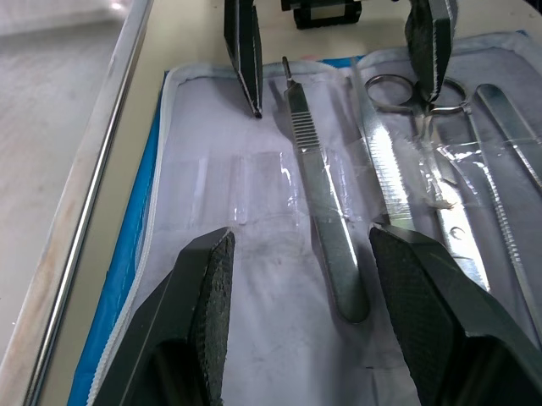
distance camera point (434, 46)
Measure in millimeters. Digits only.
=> 138
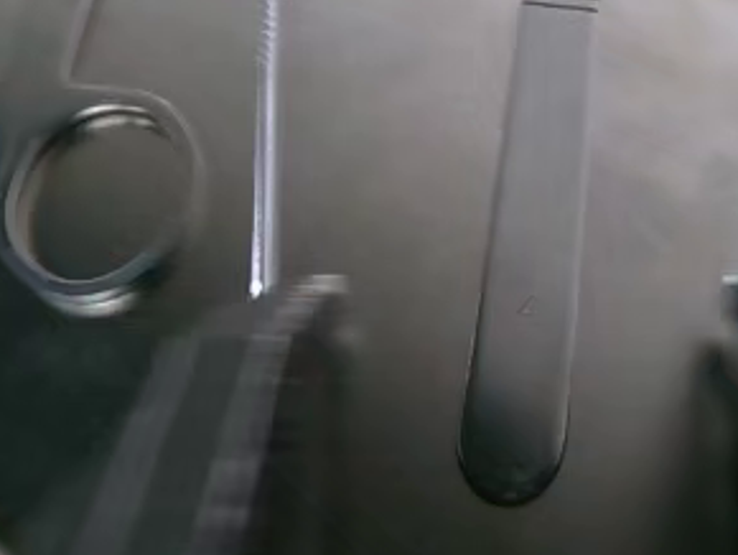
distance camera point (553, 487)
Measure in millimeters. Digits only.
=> 102
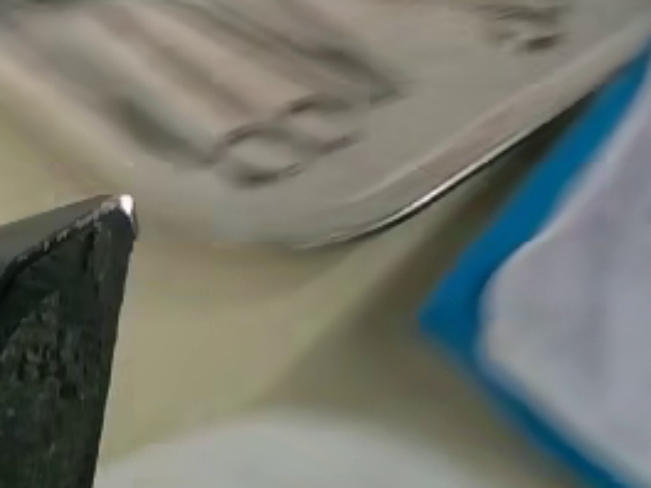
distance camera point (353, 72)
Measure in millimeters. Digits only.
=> 310
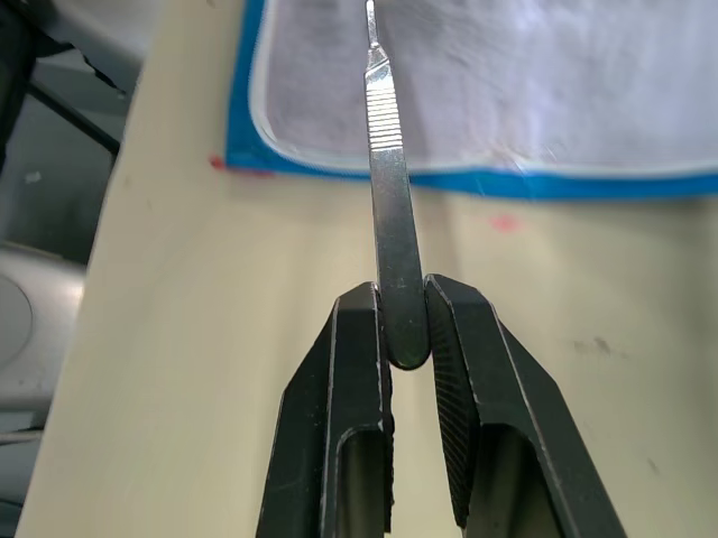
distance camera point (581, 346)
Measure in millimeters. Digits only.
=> 149
